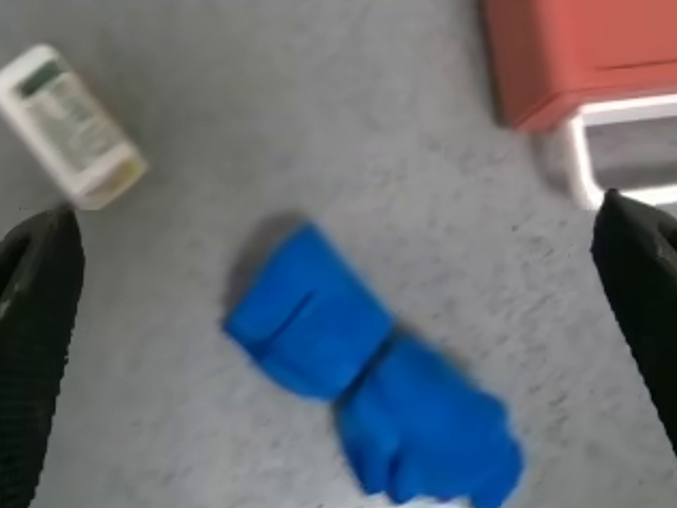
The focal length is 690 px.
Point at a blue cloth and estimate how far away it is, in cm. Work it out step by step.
Pixel: (431, 446)
Edges: (255, 281), (498, 507)
Size in pixels = √((498 − 255)² + (507 − 281)²) = 332 px
Real size ≈ 16.6 cm
Depth = focal length × real size / size in pixels = 690 × 16.6 / 332 = 34.5 cm
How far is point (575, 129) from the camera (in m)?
0.365
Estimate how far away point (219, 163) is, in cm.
40.2
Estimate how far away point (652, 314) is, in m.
0.103
